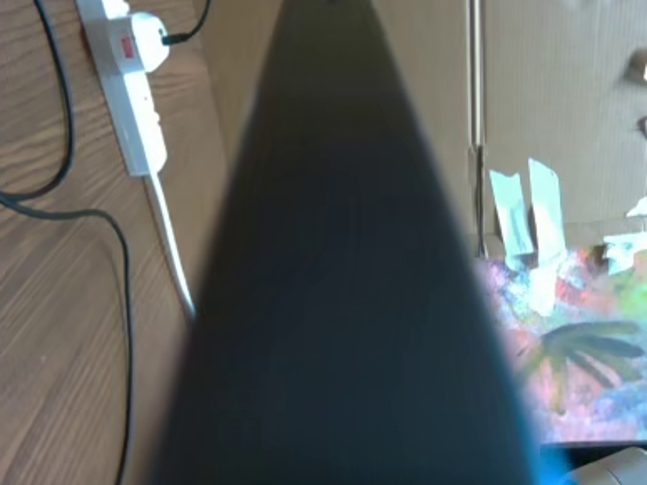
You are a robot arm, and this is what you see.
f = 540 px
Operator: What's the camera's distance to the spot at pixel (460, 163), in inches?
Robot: 38.4 in
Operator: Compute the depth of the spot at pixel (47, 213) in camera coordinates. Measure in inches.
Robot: 15.7 in
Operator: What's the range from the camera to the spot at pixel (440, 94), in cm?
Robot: 92.2 cm
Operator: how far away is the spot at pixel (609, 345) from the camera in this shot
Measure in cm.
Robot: 116.6 cm
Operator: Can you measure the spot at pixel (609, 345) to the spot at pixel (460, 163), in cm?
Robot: 55.4 cm
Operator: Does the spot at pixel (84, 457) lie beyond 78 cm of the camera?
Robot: no
